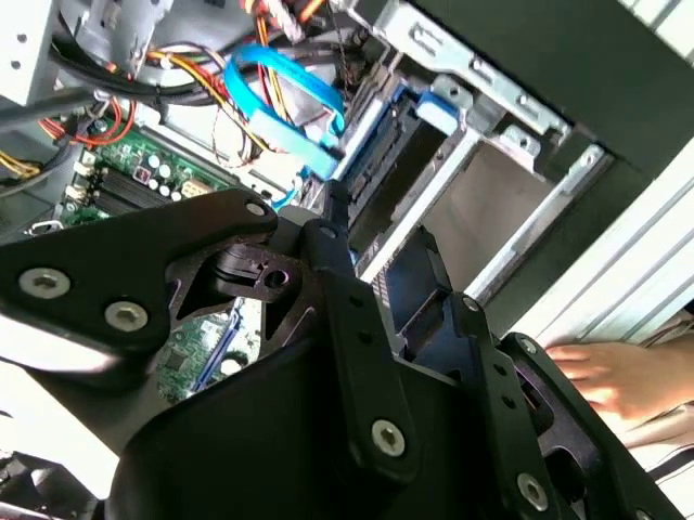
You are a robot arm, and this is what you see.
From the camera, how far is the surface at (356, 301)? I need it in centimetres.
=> 9.3
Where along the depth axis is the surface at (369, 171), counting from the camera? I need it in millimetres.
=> 182
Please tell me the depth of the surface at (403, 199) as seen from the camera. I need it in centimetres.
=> 18.8
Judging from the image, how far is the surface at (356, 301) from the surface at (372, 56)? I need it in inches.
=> 9.0
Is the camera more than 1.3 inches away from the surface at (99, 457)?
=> yes
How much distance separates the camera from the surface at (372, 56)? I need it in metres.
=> 0.273
